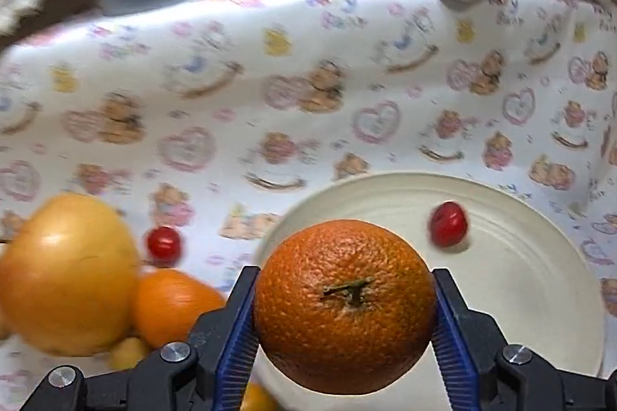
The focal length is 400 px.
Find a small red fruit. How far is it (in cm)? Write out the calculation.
Location: (449, 224)
Opposite edges: (448, 202), (448, 247)
Span in pixels = 247 - 202 = 45 px
True span ≈ 2.9 cm
Depth = focal length * true span / span in pixels = 400 * 2.9 / 45 = 25.8 cm
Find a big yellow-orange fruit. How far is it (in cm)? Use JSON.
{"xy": [66, 273], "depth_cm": 13.7}
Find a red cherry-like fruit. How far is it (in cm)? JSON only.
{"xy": [164, 244], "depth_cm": 23.0}
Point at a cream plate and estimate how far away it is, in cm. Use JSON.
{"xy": [526, 279], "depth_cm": 22.1}
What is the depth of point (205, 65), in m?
0.218
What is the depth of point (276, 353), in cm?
9.9
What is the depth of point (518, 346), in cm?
7.7
